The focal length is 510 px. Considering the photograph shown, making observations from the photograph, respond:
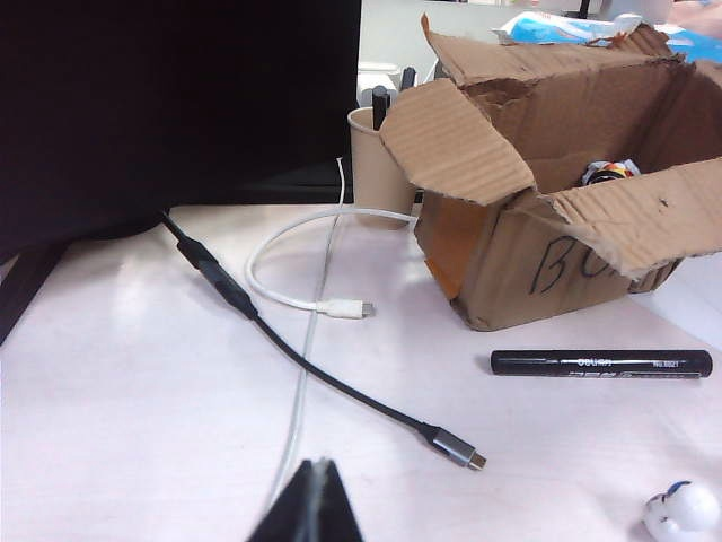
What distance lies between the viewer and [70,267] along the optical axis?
38.1 centimetres

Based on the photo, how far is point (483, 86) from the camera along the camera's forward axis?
12.72 inches

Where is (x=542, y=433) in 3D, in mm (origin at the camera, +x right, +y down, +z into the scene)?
(95, 89, 285)

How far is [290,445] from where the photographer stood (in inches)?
10.43

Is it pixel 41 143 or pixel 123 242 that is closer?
pixel 41 143

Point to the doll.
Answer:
(610, 172)

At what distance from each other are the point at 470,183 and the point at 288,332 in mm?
157

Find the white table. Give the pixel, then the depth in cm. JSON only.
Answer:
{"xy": [147, 385], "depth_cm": 29.3}

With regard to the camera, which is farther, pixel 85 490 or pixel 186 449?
pixel 186 449

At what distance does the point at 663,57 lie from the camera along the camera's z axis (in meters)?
0.369

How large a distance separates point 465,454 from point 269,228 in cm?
27.0

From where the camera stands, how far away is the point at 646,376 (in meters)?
0.326

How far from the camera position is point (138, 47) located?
0.961ft

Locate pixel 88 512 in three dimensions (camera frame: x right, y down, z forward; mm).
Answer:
(-125, 107, 229)

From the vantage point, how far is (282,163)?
1.382 feet

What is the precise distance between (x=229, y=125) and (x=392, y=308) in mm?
175

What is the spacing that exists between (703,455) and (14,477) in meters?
0.351

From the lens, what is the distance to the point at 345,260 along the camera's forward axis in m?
0.419

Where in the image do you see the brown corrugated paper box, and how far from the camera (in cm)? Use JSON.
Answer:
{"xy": [586, 216], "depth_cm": 24.5}

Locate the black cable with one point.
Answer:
(327, 378)

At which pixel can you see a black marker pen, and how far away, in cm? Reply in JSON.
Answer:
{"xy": [601, 363], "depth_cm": 32.0}

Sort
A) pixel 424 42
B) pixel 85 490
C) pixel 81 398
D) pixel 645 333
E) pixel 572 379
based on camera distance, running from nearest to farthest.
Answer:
pixel 85 490 → pixel 81 398 → pixel 572 379 → pixel 645 333 → pixel 424 42
